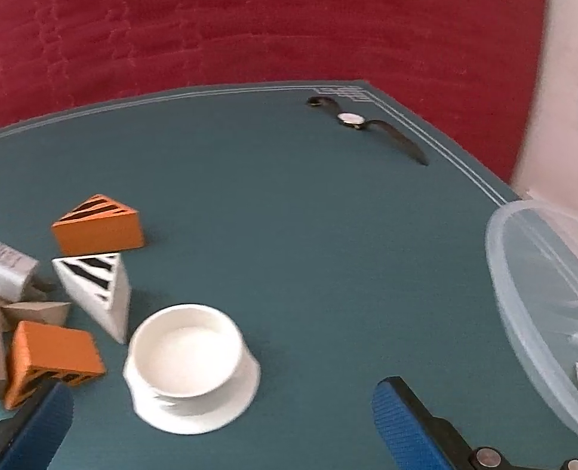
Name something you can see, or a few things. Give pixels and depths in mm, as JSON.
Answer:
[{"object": "white bowl", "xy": [191, 367], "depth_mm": 155}]

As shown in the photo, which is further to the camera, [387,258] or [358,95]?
[358,95]

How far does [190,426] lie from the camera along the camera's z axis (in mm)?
142

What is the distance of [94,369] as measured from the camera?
155mm

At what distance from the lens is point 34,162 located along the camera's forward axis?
32.6 cm

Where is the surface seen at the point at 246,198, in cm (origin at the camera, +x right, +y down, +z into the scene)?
(-3.3, -2.8, 28.5)

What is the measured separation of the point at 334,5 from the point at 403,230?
0.422 meters

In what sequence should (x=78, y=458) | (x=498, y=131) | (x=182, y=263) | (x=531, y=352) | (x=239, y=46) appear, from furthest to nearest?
(x=498, y=131) → (x=239, y=46) → (x=182, y=263) → (x=531, y=352) → (x=78, y=458)

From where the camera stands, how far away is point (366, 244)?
25.3 centimetres

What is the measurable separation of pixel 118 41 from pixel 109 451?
1.668 ft

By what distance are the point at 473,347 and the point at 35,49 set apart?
0.598m

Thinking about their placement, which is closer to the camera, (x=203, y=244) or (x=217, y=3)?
(x=203, y=244)

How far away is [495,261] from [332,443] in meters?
0.141

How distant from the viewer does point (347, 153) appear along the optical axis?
0.360 meters

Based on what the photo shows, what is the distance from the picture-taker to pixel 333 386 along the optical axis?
0.168m

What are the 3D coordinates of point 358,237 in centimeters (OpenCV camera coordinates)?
(4.9, 0.1, 25.7)

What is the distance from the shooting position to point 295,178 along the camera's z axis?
313 mm

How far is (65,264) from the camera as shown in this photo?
6.85 inches
